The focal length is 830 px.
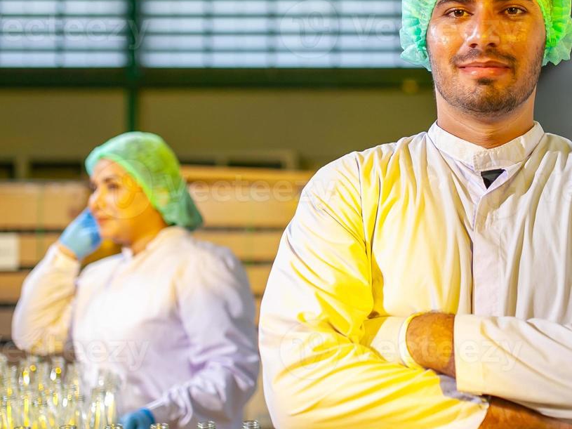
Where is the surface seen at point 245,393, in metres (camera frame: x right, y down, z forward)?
(-0.12, 0.54, 2.54)

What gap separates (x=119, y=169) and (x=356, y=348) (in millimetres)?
1911

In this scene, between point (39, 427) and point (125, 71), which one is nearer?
point (39, 427)

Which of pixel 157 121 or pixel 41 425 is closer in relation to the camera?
pixel 41 425

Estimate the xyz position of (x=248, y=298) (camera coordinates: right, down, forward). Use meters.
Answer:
(-0.12, 0.27, 2.68)

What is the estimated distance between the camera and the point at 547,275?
1.22 m

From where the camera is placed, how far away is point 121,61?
7294 millimetres

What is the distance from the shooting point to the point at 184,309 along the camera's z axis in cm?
263

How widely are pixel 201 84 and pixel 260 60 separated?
1.80 feet

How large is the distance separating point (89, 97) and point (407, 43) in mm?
6002

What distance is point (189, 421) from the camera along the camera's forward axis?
2351mm

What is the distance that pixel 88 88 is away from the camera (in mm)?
7219

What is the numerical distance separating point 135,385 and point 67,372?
208 millimetres

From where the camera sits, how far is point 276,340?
4.00ft

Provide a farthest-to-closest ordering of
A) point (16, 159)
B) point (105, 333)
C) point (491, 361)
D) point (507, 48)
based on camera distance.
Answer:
point (16, 159)
point (105, 333)
point (507, 48)
point (491, 361)

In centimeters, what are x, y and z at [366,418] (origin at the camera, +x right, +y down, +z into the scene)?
(11, 28, 113)

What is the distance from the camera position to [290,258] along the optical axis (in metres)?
1.29

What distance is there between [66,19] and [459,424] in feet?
22.2

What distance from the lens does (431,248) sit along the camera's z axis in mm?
1272

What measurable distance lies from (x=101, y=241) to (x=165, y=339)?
2.07 feet

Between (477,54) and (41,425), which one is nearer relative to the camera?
(477,54)

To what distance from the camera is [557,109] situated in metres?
6.66

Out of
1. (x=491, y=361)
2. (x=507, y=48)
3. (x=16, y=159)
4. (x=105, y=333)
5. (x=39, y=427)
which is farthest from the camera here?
(x=16, y=159)
